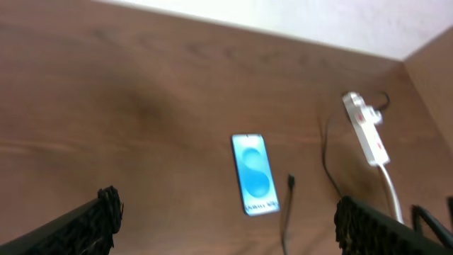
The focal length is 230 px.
Work out how far the gripper fingertips are from the phone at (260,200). Answer in inches. Format: JSON
Answer:
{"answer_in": 14.5}
